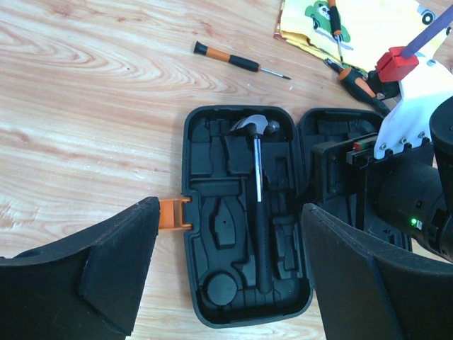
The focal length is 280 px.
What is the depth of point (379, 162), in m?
0.215
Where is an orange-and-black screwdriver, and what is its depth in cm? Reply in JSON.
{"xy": [239, 61], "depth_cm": 37.9}
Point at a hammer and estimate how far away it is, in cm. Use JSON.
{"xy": [257, 125], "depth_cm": 33.4}
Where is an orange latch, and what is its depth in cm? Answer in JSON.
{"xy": [172, 222], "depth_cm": 31.9}
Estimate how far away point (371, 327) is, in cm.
7.4
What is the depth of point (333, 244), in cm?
10.2
